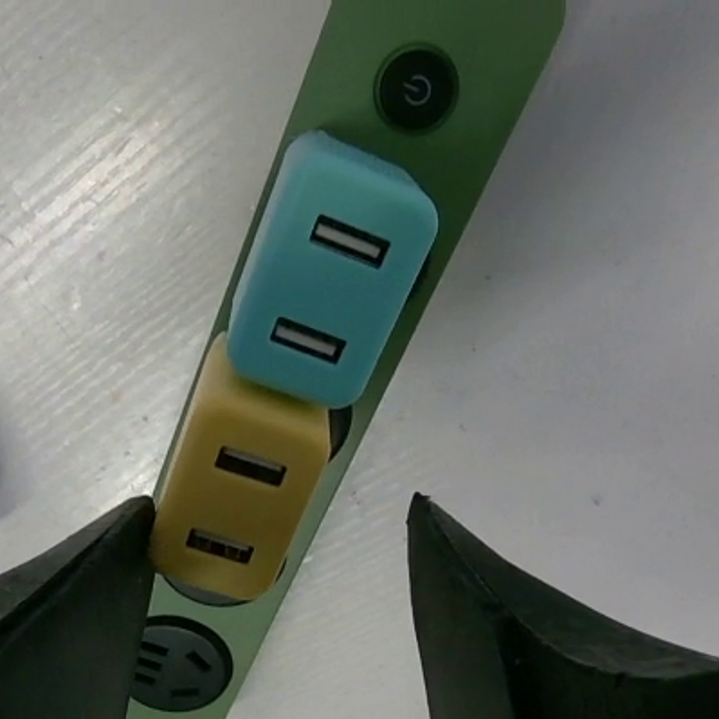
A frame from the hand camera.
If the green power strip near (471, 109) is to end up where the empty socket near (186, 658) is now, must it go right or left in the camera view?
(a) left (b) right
a
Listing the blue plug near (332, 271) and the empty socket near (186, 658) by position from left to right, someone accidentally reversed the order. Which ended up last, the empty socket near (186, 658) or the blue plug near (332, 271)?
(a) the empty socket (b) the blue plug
a
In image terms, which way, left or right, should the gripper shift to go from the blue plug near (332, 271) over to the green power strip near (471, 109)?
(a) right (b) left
a
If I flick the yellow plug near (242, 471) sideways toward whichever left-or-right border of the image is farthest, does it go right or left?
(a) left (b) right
b
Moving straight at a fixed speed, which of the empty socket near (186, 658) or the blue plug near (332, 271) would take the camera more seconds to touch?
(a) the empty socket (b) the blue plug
a
